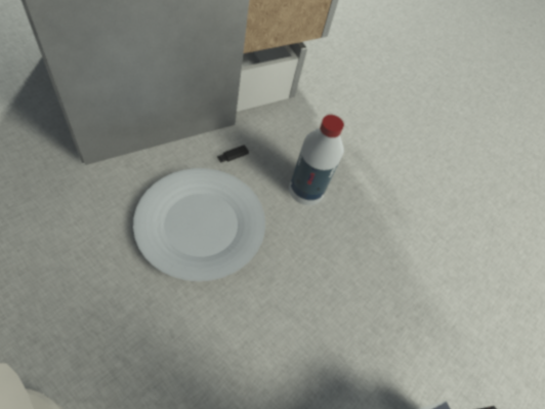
Of the bottle at 318,161 and the plug at 234,154, the one in front from the camera's view is the bottle.
The surface at 81,87 appears at a camera distance of 52.6cm.
The plate at 199,225 is at a depth of 61.3cm.
Measured from the camera, the closer of the surface at 50,363 and the surface at 136,141 is the surface at 50,363.
Seen from the camera, the surface at 306,174 lies at a depth of 60.3cm.
The segment joining the plug at 234,154 and the plate at 199,225 has a length of 13.9cm.
The distance from the camera to the surface at 264,108 is 76.2cm.
